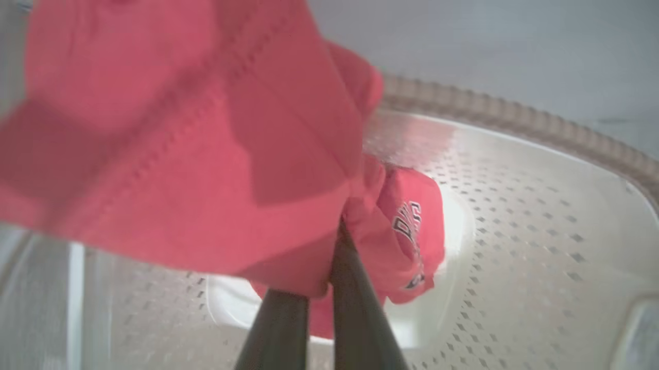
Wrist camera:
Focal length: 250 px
how far apart the spot at <440, 57> and the spot at <515, 90>
In inches, please. Format: JSON
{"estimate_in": 3.1}

What is the true 3D distance from the spot at <391, 55> to the spot at <522, 80> in inches? Format: JSON
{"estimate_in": 3.9}

Give the 3D distance separating the spot at <600, 89> and the spot at <455, 34>. In inches, please. Format: JSON
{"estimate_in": 4.8}

Could you figure out which of the spot at <455, 34> and the spot at <440, 57> is farther away? Format: JSON
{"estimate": "spot at <440, 57>"}

From this vantage point, how far off is the spot at <391, 55> in inches? Format: JSON
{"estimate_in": 7.2}

In this picture, how far from the camera is the spot at <590, 69> in inches? Format: JSON
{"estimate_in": 5.7}

What's the range from the camera to the spot at <522, 80> in inches? Format: JSON
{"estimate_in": 7.1}

Guess how far the spot at <600, 89> is from the lens. In inches, please. Format: JSON
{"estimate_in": 6.6}

